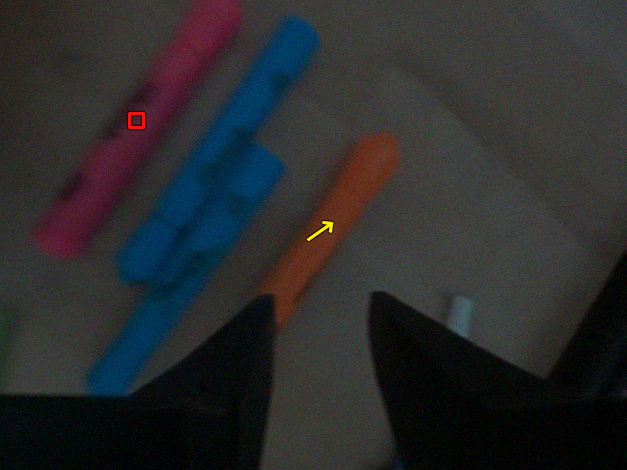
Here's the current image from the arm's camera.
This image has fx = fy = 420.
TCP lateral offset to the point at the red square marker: Left 6.5 cm.
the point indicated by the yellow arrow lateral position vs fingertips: Right 1.2 cm.
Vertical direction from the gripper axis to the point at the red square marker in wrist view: Up.
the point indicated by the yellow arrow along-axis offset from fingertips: 7.4 cm.
